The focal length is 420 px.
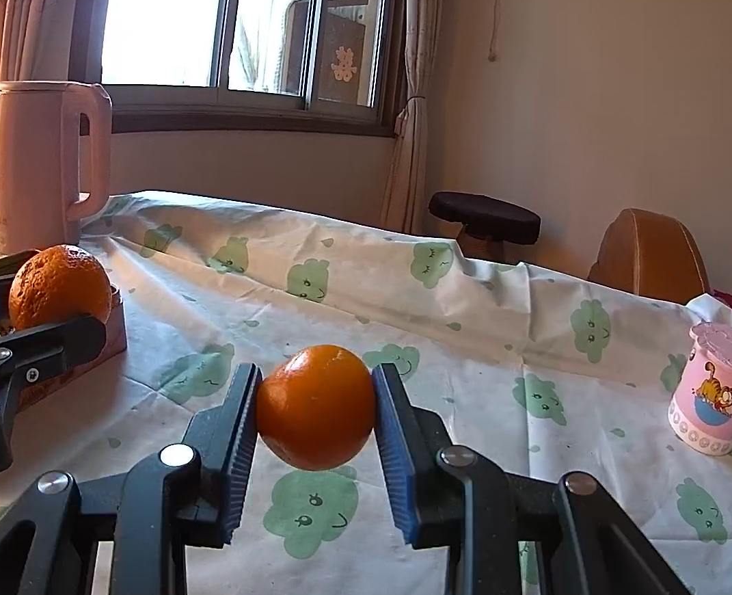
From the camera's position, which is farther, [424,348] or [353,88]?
[353,88]

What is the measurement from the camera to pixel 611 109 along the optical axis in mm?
1872

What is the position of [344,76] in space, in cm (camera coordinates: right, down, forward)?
(-9.1, -116.0, 200.2)

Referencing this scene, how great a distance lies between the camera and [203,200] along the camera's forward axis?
482 millimetres

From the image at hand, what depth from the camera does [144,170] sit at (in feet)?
3.882

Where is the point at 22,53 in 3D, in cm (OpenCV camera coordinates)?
(-81.7, -58.8, 62.7)

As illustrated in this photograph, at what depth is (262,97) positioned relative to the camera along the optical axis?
1551mm

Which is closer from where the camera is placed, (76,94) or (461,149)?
(76,94)

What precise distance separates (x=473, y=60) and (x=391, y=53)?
538 mm

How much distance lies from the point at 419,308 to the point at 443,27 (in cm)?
255.5

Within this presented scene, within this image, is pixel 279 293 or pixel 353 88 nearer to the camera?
pixel 279 293

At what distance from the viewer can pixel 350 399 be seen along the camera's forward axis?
10.7cm

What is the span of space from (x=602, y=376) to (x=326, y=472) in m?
0.274

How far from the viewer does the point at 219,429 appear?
0.282ft

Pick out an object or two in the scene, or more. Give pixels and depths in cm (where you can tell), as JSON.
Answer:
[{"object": "pink cartoon cup", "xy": [722, 387]}, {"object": "smaller orange", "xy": [316, 407], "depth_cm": 10.3}]

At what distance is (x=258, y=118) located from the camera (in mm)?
1500

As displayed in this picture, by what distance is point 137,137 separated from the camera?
1.111m

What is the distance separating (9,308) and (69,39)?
3.882 ft
